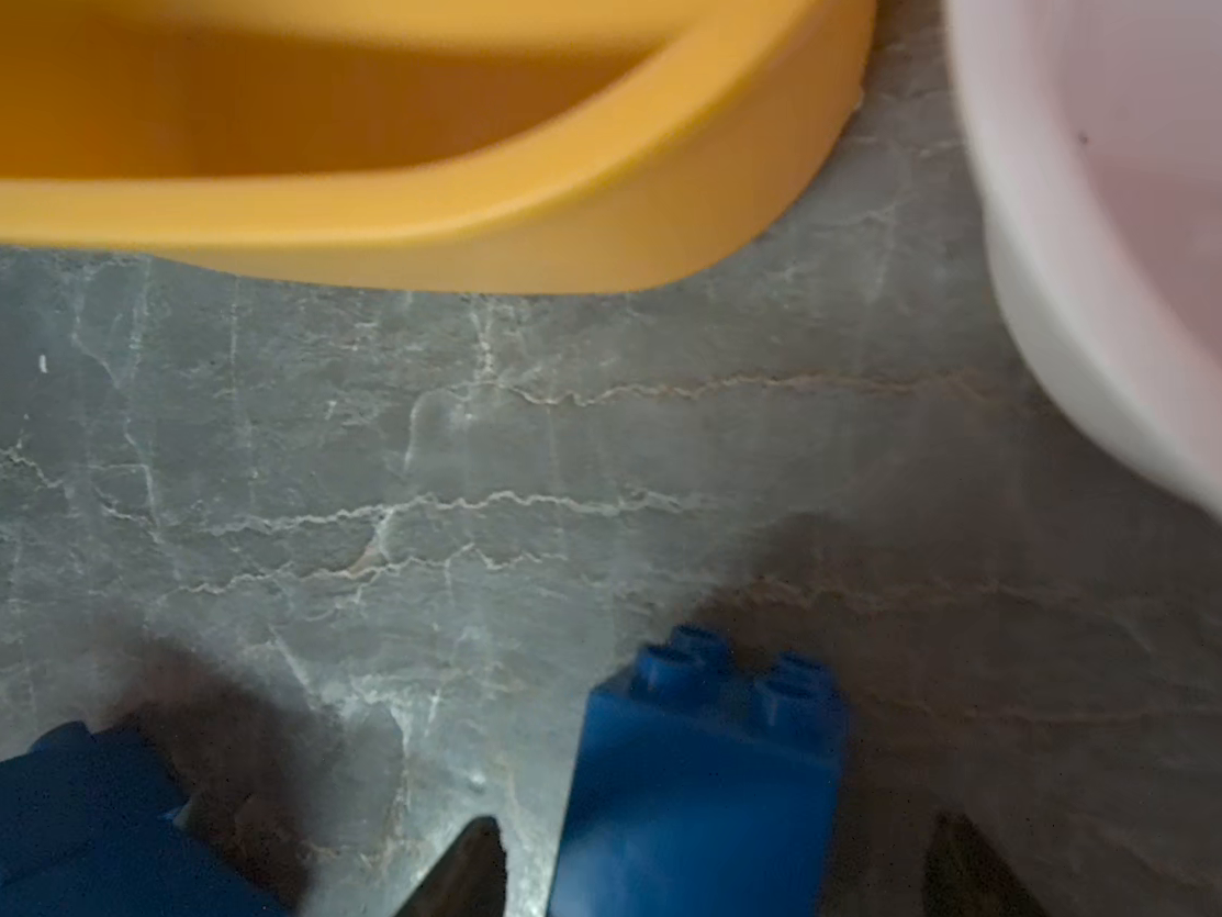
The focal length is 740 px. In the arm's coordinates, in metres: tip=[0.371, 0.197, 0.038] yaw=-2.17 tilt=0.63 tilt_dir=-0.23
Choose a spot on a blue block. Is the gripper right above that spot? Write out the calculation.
Blue block: at (699, 816)
Spot straight below the gripper: (696, 866)
Offset right in the image ~ 0.001 m
Offset up in the image ~ 0.008 m
Image right, in the arm's axes = (cos(yaw), sin(yaw)) = (cos(-2.17), sin(-2.17)) = (-0.564, -0.826)
Image up, in the arm's axes = (-sin(yaw), cos(yaw)) = (0.826, -0.564)
Move = offset right * image right + offset up * image up = 0.001 * (-0.564, -0.826) + 0.008 * (0.826, -0.564) = (0.006, -0.005) m
New position = tip + move = (0.371, 0.197) + (0.006, -0.005) = (0.377, 0.192) m
Length of the move = sqrt(0.006**2 + (-0.005)**2) = 0.008 m
Lined up (within 0.02 m)? 0.008 < 0.02, so yes
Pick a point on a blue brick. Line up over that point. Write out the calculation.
Blue brick: at (11, 816)
Spot straight below the gripper: (696, 866)
Offset right in the image ~ -0.116 m
Offset up in the image ~ -0.003 m
Image right, in the arm's axes = (cos(yaw), sin(yaw)) = (cos(-2.17), sin(-2.17)) = (-0.564, -0.826)
Image up, in the arm's axes = (-sin(yaw), cos(yaw)) = (0.826, -0.564)
Move = offset right * image right + offset up * image up = -0.116 * (-0.564, -0.826) + (-0.003) * (0.826, -0.564) = (0.063, 0.098) m
New position = tip + move = (0.371, 0.197) + (0.063, 0.098) = (0.434, 0.295) m
Length of the move = sqrt(0.063**2 + 0.098**2) = 0.117 m
Lined up before moving (within 0.02 m)? 0.117 >= 0.02, so no
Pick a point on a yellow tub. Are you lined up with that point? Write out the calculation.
Yellow tub: at (334, 43)
Spot straight below the gripper: (696, 866)
Offset right in the image ~ -0.075 m
Offset up in the image ~ 0.126 m
Image right, in the arm's axes = (cos(yaw), sin(yaw)) = (cos(-2.17), sin(-2.17)) = (-0.564, -0.826)
Image up, in the arm's axes = (-sin(yaw), cos(yaw)) = (0.826, -0.564)
Move = offset right * image right + offset up * image up = -0.075 * (-0.564, -0.826) + 0.126 * (0.826, -0.564) = (0.146, -0.009) m
New position = tip + move = (0.371, 0.197) + (0.146, -0.009) = (0.517, 0.188) m
Length of the move = sqrt(0.146**2 + (-0.009)**2) = 0.146 m
Lined up (within 0.02 m)? 0.146 >= 0.02, so no
